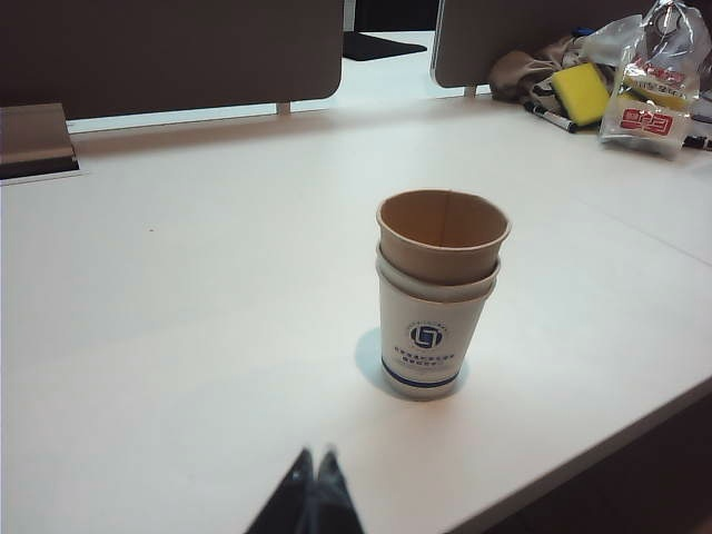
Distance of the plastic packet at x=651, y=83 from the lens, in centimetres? ~77.2 cm
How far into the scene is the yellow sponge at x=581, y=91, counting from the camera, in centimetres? ~86.0 cm
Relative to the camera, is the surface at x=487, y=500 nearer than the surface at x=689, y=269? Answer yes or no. Yes
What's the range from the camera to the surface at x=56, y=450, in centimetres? ~28.5 cm
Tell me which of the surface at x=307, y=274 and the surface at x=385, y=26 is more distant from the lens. The surface at x=385, y=26
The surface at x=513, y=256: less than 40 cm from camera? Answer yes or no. No
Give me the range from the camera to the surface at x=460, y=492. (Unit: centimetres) ~27.7 cm
